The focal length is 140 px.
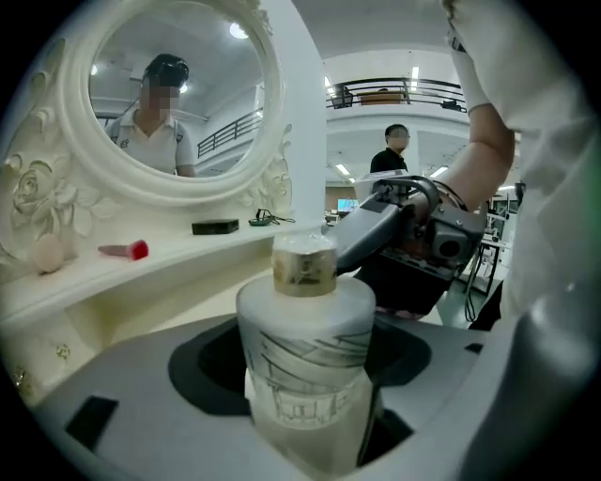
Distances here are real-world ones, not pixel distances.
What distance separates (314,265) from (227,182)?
267 millimetres

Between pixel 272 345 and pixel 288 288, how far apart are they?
0.03 m

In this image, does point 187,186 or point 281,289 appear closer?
point 281,289

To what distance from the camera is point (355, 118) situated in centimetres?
201.2

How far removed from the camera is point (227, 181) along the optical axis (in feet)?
0.83

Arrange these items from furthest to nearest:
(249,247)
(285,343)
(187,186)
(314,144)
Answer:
(314,144), (249,247), (187,186), (285,343)

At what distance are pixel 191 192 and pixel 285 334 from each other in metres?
0.25

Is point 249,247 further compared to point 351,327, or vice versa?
point 249,247

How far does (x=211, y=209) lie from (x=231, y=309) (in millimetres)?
188

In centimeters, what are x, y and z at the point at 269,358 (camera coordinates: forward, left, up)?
(6.4, 1.7, -6.6)

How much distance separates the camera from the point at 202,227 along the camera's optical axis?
0.19 meters

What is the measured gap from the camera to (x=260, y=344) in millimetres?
66

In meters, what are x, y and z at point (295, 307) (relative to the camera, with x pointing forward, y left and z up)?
(0.070, 0.003, -0.036)

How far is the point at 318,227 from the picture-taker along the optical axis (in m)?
0.40

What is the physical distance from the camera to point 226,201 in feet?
0.88

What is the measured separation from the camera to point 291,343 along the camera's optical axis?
60mm

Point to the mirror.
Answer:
(174,104)

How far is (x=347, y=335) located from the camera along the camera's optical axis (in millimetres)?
63
